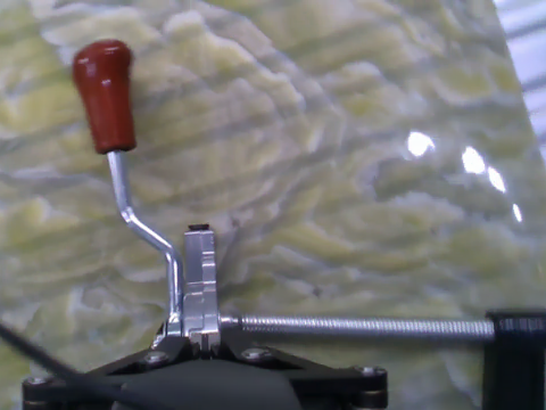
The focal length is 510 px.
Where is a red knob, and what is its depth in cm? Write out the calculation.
Pixel: (101, 64)
Endpoints: (101, 41), (106, 153)
Apparent size = √((106 - 101)² + (153 - 41)²) = 112 px
Actual size ≈ 7.4 cm
Distance from the camera = focal length × actual size / apparent size = 510 × 7.4 / 112 = 33.7 cm
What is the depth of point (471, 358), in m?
0.389
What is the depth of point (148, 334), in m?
0.401
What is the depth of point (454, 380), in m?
0.390
